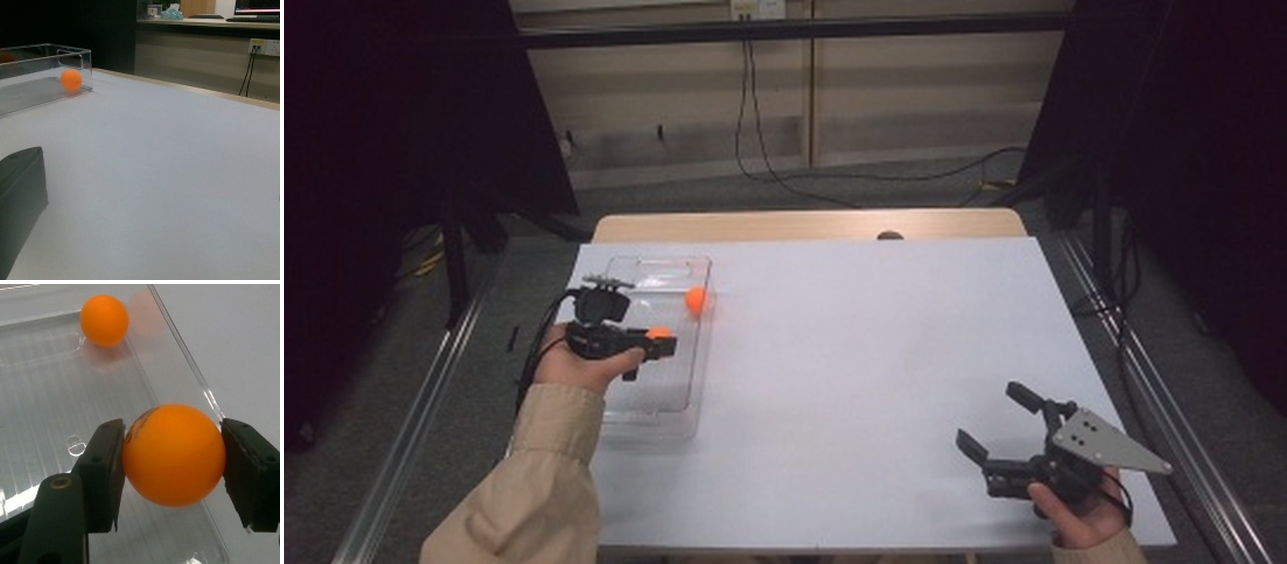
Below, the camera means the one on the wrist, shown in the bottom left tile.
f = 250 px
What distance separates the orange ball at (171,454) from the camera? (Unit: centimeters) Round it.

~8 centimeters.

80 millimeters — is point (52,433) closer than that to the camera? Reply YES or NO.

NO.

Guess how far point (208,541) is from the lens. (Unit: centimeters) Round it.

~19 centimeters.

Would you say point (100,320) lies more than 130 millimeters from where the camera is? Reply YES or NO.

YES.

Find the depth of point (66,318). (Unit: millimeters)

~234 millimeters.

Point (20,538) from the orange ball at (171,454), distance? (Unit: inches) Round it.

~2 inches.

